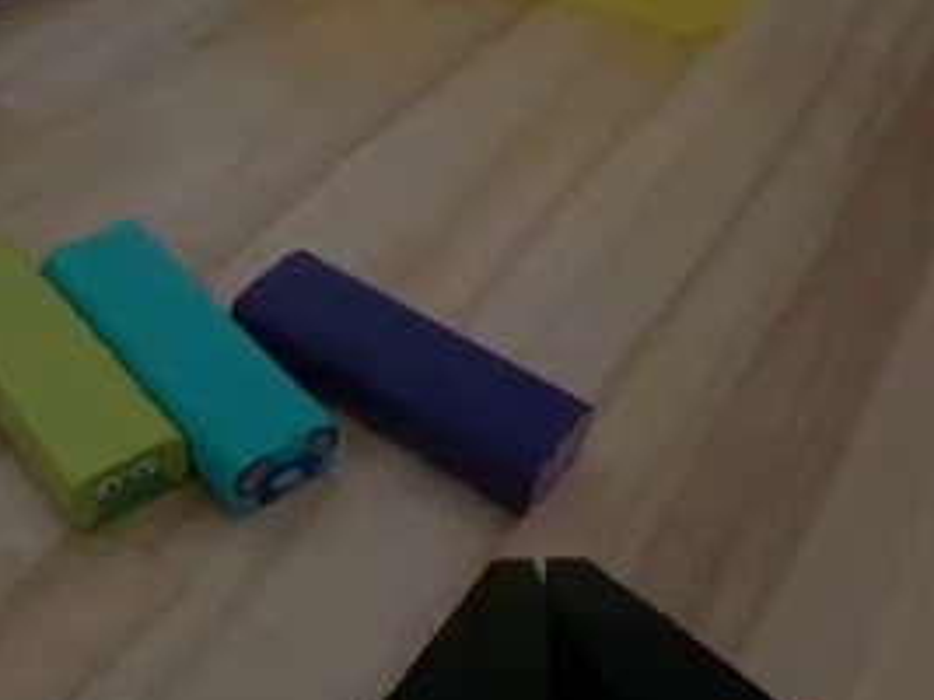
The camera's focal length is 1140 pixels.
Q1. With the camera turned upside down around its lens axis, which side of the lime green block at [96, 439] would the purple block at [407, 372] be on, left or right?
A1. left

Q2. If your gaze crosses the photo side to side and lands on the lime green block at [96, 439] later than the purple block at [407, 372], which edge is it heading toward, right or left?
A2. left

